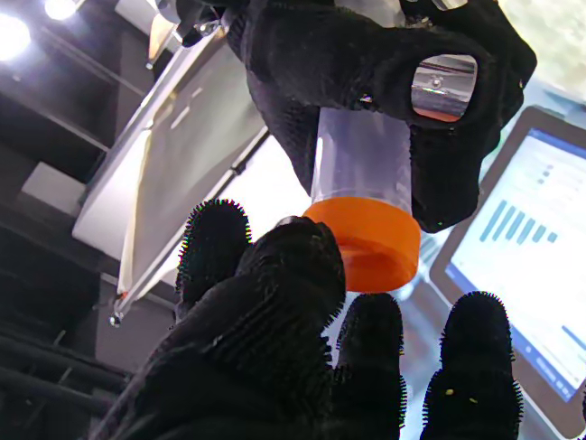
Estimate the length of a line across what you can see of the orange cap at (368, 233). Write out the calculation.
Real span: about 3.1 cm
Endpoints: (348, 197), (399, 287)
Span in pixels = sqrt((399 - 348)^2 + (287 - 197)^2) = 103 px
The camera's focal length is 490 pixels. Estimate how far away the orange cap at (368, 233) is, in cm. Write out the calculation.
Depth = focal length * real span / span in pixels = 490 * 3.1 / 103 = 14.7 cm
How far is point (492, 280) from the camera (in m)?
0.802
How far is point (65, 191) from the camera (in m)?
3.712
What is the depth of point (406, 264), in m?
0.143
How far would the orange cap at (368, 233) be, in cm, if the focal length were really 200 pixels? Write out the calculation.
Depth = focal length * real span / span in pixels = 200 * 3.1 / 103 = 6.0 cm
